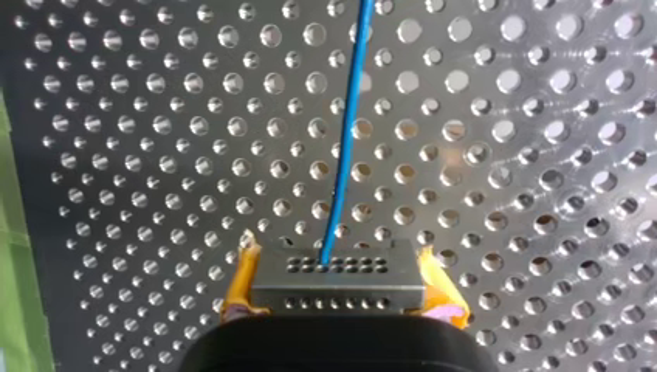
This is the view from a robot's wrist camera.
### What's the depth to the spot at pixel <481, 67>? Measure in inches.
About 7.5 inches

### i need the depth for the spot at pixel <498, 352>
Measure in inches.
About 9.0 inches

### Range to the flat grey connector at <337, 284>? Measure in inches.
About 4.6 inches

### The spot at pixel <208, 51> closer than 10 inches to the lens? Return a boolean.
True

